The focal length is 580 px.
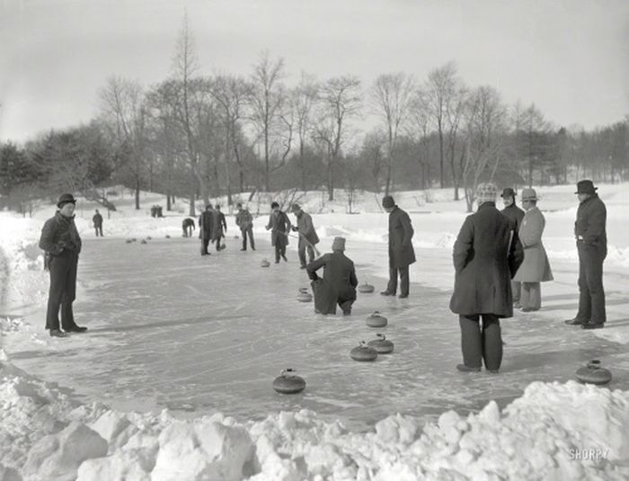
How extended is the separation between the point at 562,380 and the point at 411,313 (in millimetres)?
3274

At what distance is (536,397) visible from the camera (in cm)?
407

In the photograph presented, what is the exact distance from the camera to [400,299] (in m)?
9.09

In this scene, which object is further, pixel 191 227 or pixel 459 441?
pixel 191 227

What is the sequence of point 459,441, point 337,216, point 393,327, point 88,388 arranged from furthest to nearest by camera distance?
1. point 337,216
2. point 393,327
3. point 88,388
4. point 459,441

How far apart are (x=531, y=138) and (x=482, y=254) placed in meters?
26.6

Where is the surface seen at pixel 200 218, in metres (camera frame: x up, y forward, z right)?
(0.64, 17.05, -3.35)

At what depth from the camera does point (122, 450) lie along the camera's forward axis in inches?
123

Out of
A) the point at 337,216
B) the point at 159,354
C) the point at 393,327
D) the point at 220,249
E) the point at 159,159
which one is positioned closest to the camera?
the point at 159,354

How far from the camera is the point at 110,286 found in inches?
434

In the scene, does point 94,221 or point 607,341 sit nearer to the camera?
point 607,341

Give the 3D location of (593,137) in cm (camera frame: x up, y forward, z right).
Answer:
(207, 1155, 558)

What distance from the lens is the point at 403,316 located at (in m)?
7.81

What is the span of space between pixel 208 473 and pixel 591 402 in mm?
2518

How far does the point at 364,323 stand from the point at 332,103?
1158 cm

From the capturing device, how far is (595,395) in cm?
404

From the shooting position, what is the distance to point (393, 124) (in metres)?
23.5

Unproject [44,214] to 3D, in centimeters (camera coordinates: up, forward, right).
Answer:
(34, 746, -349)

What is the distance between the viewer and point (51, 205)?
7.65 metres

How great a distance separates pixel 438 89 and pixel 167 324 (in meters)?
14.4

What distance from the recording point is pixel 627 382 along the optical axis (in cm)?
470

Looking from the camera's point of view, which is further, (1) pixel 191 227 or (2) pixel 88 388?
(1) pixel 191 227

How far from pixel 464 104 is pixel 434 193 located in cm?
1845
